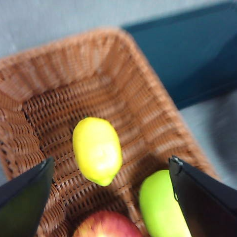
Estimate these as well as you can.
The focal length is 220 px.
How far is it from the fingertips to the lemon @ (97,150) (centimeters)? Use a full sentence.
The separation between the fingertips and the lemon @ (97,150) measures 10.8 cm.

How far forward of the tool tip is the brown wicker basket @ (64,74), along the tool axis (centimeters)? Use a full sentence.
Measured along the approach axis, the fingertips are short of the brown wicker basket @ (64,74) by 19.5 cm.

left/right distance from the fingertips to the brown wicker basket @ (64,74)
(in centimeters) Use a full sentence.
The off-center distance of the brown wicker basket @ (64,74) from the gripper centerline is 6.5 cm to the left.

